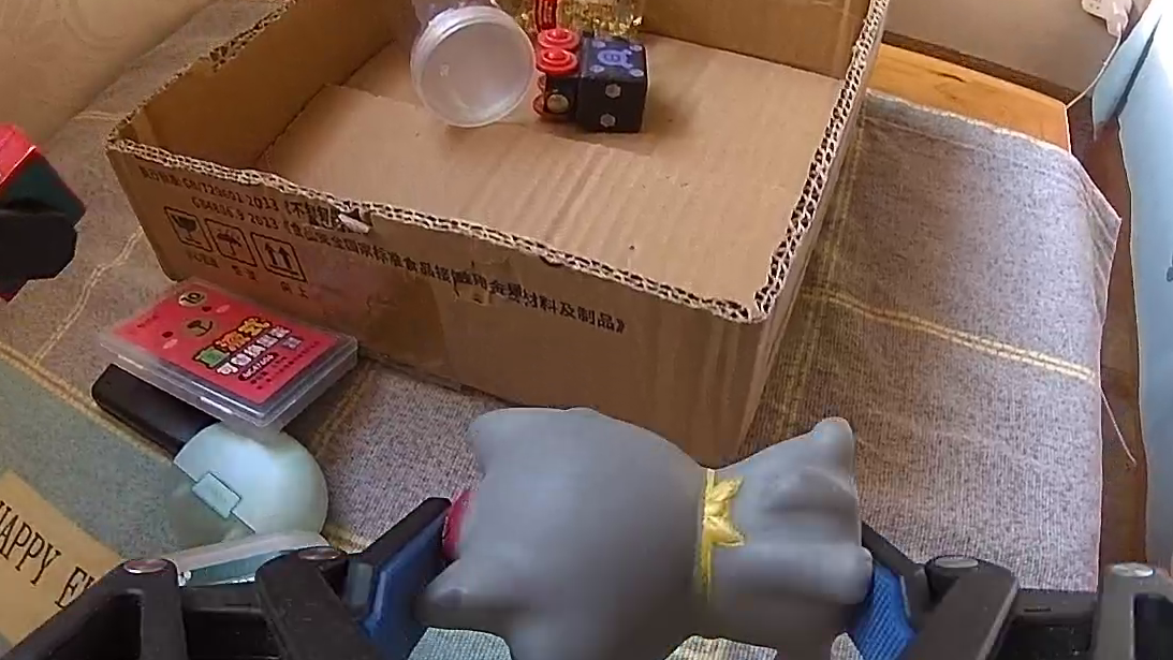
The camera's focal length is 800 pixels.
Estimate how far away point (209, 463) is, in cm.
23.0
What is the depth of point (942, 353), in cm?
29.6
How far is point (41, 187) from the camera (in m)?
0.147
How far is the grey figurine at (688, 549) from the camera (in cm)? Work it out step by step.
Physical size ≈ 6.3 cm
Edges: (450, 549), (864, 549)
Apparent size = 864 − 450 = 414 px
Distance from the camera = focal length × physical size / apparent size = 800 × 6.3 / 414 = 12.2 cm
